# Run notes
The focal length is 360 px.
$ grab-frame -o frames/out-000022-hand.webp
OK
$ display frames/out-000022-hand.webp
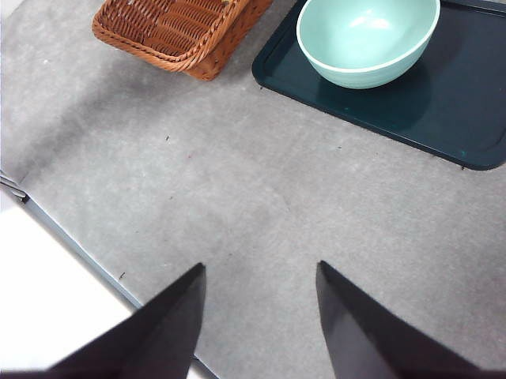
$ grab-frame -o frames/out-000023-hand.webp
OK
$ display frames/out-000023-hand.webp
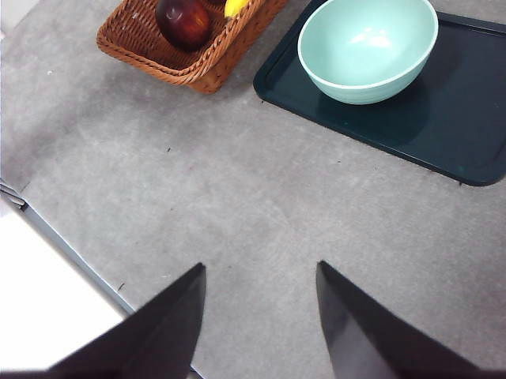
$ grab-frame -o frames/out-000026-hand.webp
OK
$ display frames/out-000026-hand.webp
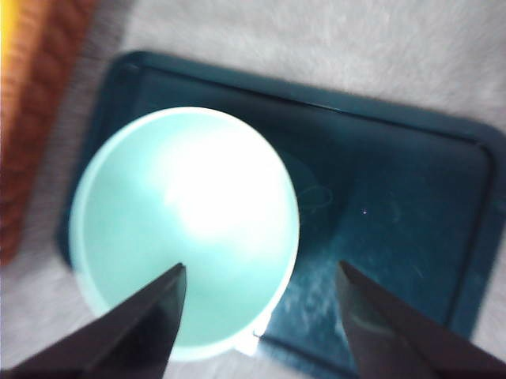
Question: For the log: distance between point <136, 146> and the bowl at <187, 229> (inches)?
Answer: 2.5 inches

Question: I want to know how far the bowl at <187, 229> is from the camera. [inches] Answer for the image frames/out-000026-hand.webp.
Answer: 9.2 inches

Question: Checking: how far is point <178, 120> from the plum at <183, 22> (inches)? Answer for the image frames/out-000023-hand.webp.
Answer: 4.5 inches

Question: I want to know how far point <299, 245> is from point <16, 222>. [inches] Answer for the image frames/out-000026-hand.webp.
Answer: 8.3 inches

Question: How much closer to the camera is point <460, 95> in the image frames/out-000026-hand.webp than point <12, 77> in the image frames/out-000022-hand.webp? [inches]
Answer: 14.6 inches

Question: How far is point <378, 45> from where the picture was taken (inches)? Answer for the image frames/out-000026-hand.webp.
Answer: 8.5 inches

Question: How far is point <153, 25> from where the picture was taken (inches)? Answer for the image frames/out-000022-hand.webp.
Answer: 19.2 inches

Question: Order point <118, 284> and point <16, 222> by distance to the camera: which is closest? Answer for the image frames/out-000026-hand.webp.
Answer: point <118, 284>

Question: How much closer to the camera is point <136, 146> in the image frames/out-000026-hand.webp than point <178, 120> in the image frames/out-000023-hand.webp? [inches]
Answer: 9.2 inches

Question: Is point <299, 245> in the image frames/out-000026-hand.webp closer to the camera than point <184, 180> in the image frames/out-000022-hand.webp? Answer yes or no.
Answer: yes

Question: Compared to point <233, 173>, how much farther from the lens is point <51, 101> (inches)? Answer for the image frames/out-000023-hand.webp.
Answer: 6.1 inches

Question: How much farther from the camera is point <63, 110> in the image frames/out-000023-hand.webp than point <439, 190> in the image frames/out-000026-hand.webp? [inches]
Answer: 12.4 inches

